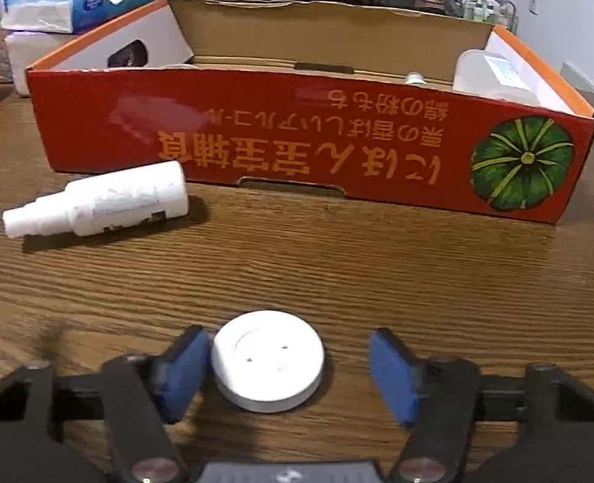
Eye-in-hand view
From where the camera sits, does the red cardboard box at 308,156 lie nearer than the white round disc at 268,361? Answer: No.
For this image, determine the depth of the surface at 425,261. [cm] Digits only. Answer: 21.6
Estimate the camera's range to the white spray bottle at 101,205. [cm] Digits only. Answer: 20.6
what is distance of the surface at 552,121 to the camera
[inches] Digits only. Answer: 7.9
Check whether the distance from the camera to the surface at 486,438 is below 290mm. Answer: Yes.
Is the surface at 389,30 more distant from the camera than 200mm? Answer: Yes.
